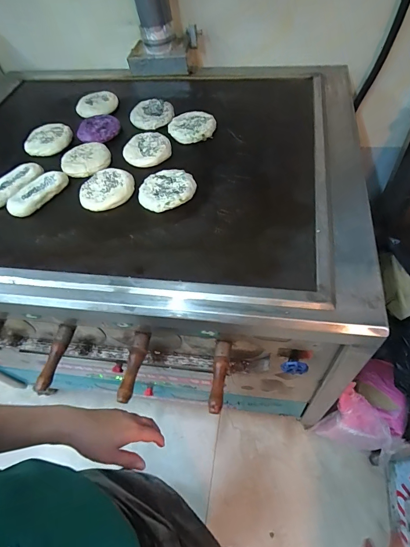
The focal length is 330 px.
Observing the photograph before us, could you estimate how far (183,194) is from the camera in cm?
70.6

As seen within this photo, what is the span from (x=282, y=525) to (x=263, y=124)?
1.296 metres

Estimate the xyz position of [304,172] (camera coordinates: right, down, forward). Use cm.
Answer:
(22.6, -22.8, 71.9)

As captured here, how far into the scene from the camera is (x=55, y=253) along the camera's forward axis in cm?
71.7

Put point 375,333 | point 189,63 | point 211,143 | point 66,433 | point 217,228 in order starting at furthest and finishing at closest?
1. point 189,63
2. point 211,143
3. point 217,228
4. point 375,333
5. point 66,433

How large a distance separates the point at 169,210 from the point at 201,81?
59.1cm

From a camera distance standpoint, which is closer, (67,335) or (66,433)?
(66,433)

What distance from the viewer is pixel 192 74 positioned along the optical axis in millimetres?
1074

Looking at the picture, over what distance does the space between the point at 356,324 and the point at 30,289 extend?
1.960 ft

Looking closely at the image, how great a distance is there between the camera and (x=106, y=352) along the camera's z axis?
3.011 feet

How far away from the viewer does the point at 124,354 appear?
0.911m

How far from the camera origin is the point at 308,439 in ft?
4.027

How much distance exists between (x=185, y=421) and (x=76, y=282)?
92.1 cm

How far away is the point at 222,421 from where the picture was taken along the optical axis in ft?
4.308

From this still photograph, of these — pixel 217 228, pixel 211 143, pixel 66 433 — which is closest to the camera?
pixel 66 433

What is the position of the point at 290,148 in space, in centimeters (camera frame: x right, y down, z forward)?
(20.6, -29.9, 76.2)

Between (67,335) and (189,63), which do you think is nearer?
(67,335)

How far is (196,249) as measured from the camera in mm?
661

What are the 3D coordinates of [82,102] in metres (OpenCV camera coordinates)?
(-0.369, -0.519, 1.009)

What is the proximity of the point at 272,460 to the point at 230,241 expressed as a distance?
38.63 inches

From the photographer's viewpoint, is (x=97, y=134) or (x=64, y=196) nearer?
(x=64, y=196)

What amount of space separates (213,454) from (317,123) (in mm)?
1197

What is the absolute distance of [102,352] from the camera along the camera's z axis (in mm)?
918
